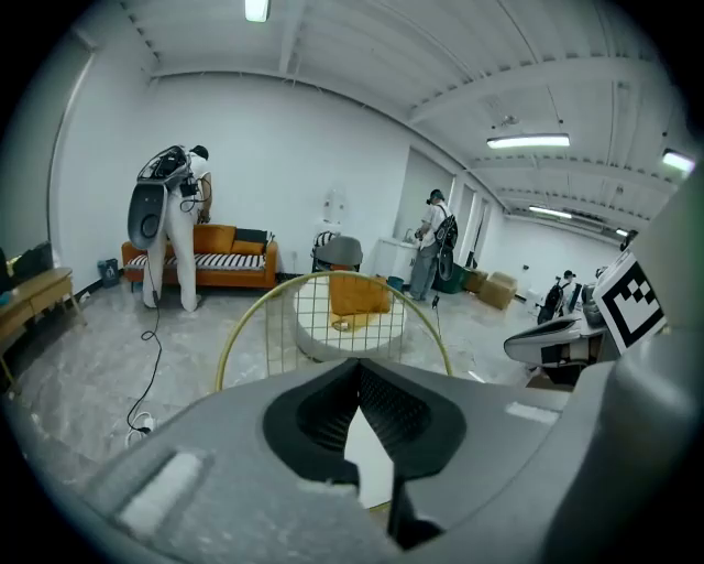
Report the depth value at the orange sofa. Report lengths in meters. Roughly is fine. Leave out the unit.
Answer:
1.4
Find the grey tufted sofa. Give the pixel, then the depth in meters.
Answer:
not in frame
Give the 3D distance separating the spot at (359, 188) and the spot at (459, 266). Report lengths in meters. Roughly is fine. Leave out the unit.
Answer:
2.4
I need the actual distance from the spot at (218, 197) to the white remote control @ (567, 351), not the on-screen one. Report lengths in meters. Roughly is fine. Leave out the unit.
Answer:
not in this picture
